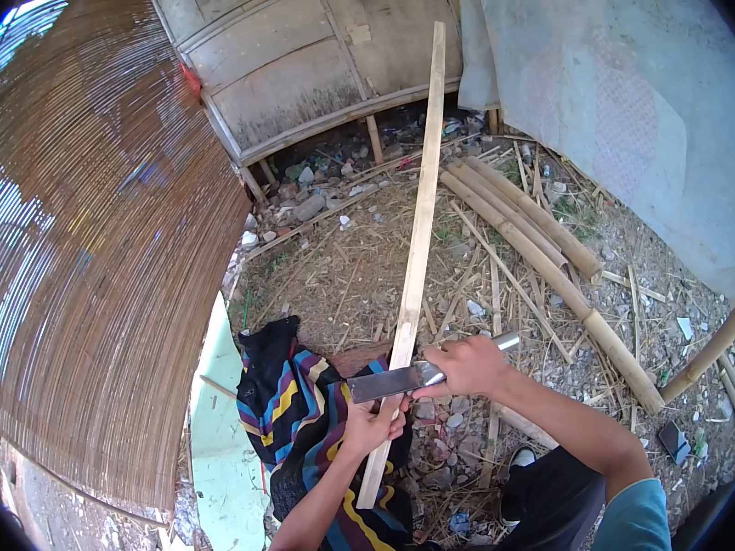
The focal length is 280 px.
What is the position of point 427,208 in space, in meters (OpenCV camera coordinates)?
(0.088, -0.098, 0.398)

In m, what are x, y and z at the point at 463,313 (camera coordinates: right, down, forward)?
(0.373, 0.148, 1.051)

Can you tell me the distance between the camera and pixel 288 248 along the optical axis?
1.62m

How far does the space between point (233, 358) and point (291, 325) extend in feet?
1.15

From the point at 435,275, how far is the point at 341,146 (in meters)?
2.01

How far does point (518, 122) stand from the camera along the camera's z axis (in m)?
1.01

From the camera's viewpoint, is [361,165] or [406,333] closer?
[406,333]

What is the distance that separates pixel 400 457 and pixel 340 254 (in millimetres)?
1039

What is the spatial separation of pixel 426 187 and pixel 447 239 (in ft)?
3.03

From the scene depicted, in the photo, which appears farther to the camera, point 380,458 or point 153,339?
point 153,339

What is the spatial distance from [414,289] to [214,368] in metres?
1.26

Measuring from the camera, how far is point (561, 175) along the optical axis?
1.36 metres

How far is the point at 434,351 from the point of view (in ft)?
1.22

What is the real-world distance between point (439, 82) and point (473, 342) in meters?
0.46

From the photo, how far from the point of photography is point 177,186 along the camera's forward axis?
3.951ft

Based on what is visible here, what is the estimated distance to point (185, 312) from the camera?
121.5 cm

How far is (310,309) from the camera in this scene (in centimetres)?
130.5

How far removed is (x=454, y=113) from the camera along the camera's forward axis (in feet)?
7.21

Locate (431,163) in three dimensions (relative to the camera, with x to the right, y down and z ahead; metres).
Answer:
(0.100, -0.174, 0.408)

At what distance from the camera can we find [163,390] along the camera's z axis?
989 millimetres

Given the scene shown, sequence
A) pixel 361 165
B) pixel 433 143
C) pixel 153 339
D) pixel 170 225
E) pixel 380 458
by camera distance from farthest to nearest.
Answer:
1. pixel 361 165
2. pixel 170 225
3. pixel 153 339
4. pixel 433 143
5. pixel 380 458

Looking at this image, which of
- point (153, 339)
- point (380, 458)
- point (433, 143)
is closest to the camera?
point (380, 458)

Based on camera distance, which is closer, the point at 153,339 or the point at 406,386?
the point at 406,386
